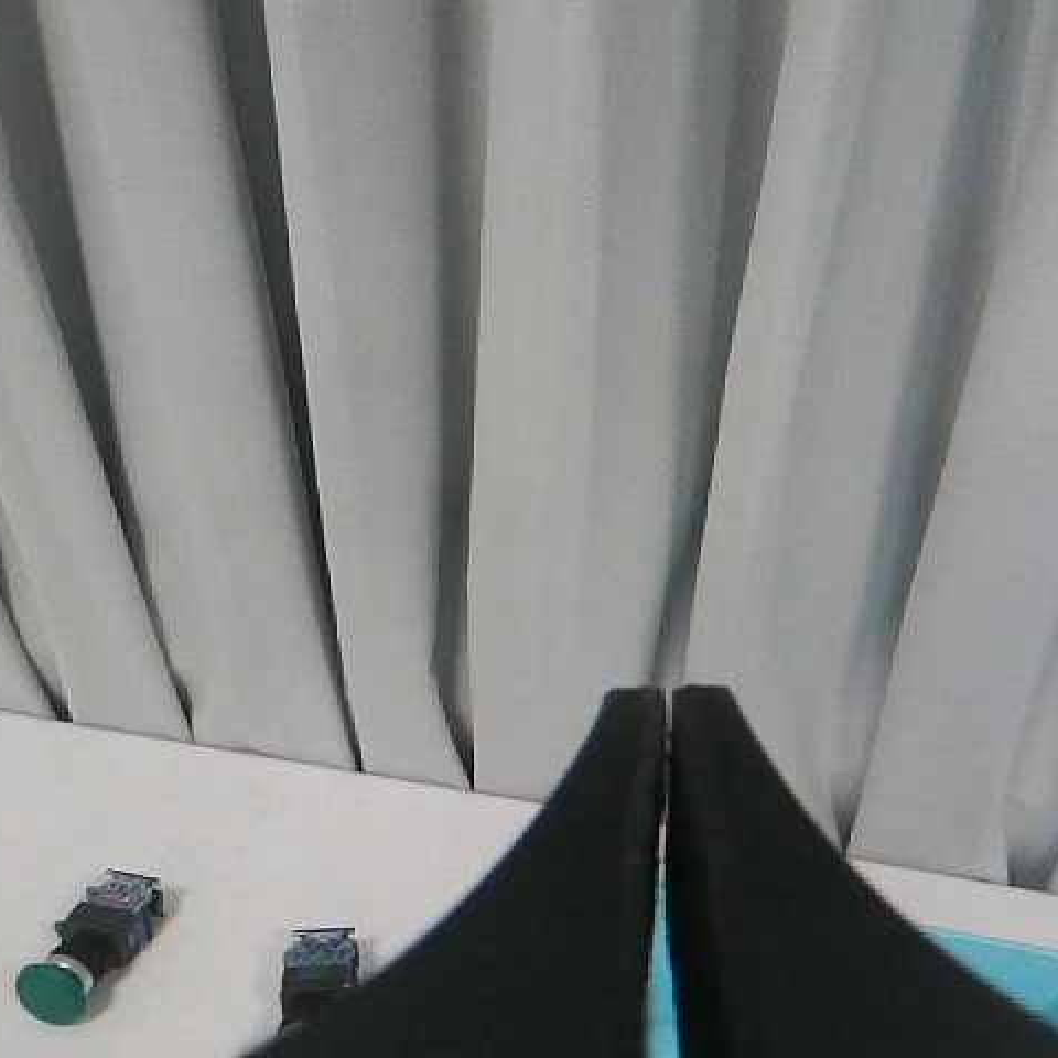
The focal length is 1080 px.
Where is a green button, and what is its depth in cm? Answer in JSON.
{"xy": [47, 990], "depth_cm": 55.7}
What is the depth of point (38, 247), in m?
0.57
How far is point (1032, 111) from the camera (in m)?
0.46
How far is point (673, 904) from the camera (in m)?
0.10
